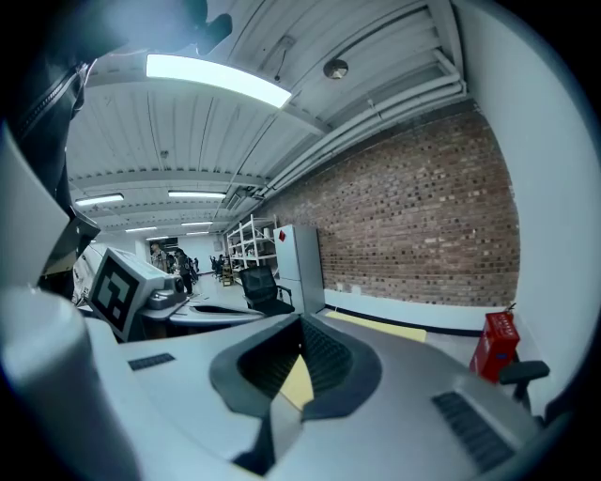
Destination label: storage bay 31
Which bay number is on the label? The label says bay 31.
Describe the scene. A wide fisheye view shows a large indoor workspace with a brick wall on the right and a ceiling with pipes and long lights. A pale gripper with dark pads fills the foreground. Farther back are a black office chair, a tall pale cabinet, shelving and some people.
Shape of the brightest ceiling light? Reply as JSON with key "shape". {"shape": "long rectangle"}
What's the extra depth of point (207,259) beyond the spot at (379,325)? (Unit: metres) 3.98 m.
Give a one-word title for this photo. Workspace
